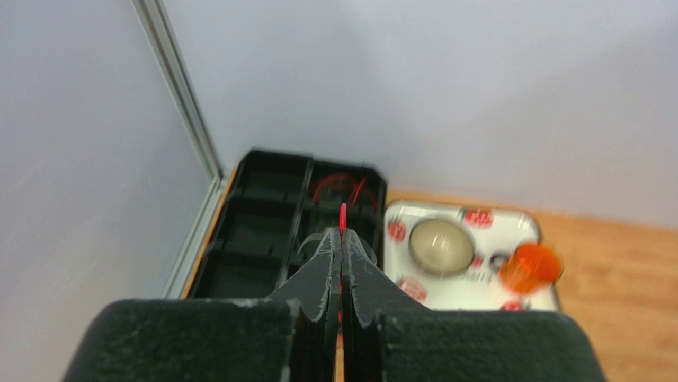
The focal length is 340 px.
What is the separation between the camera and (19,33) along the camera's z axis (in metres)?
0.361

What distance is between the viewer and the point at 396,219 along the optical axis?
781 millimetres

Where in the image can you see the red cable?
[344,214]

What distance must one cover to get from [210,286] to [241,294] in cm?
6.4

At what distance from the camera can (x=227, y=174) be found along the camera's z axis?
33.86 inches

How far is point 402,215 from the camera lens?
0.787m

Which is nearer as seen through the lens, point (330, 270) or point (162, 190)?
point (330, 270)

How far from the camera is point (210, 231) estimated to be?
74.1 centimetres

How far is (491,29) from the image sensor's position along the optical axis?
49.8cm

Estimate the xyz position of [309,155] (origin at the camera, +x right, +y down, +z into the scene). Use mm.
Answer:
(-77, -88, 774)

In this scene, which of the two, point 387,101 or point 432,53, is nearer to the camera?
point 432,53

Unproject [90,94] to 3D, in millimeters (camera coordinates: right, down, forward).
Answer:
(-340, -134, 456)

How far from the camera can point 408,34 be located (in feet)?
1.711

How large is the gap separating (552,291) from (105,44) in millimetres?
885

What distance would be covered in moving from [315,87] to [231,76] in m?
0.156

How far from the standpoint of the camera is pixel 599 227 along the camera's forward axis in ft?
2.637

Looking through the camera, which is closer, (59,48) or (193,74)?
(59,48)

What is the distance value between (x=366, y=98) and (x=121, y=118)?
0.400m
